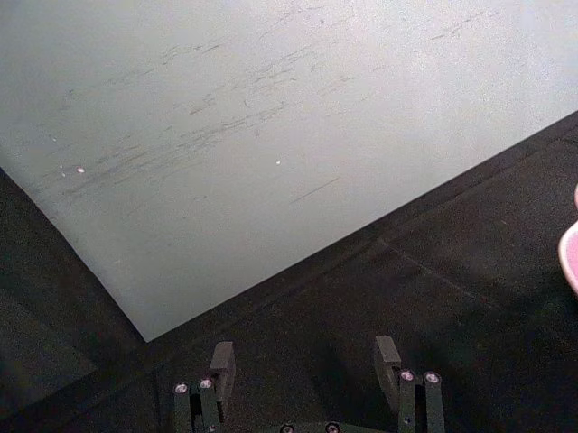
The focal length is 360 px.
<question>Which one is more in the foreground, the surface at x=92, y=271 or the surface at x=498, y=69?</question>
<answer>The surface at x=92, y=271.</answer>
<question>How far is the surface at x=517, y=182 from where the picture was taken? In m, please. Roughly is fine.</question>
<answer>0.42 meters.</answer>
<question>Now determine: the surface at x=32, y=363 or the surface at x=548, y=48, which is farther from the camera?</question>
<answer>The surface at x=548, y=48.</answer>
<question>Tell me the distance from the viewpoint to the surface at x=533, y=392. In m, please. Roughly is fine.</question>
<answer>0.24 meters.</answer>
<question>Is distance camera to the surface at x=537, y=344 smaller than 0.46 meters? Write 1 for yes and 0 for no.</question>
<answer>1</answer>
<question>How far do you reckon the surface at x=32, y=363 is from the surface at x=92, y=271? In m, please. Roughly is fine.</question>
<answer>0.17 meters.</answer>
